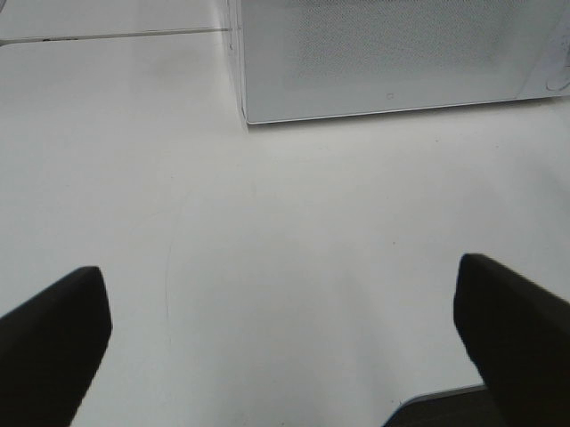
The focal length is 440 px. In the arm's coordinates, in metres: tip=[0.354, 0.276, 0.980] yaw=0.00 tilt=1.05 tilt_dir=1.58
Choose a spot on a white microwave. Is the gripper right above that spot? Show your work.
White microwave: at (312, 58)
Going straight down, the gripper lands: below the picture
Offset right in the picture ~ 0.029 m
Offset up in the picture ~ 0.325 m
Picture right, in the arm's axes = (cos(yaw), sin(yaw)) = (cos(0.00), sin(0.00)) = (1.000, 0.000)
Picture up, in the arm's axes = (-sin(yaw), cos(yaw)) = (0.000, 1.000)
Move = offset right * picture right + offset up * picture up = 0.029 * (1.000, 0.000) + 0.325 * (0.000, 1.000) = (0.029, 0.325) m
Goal = tip + move = (0.354, 0.276) + (0.029, 0.325) = (0.383, 0.601) m
Distance to move = sqrt(0.029**2 + 0.325**2) = 0.326 m
Lined up (within 0.02 m)? 0.326 >= 0.02, so no
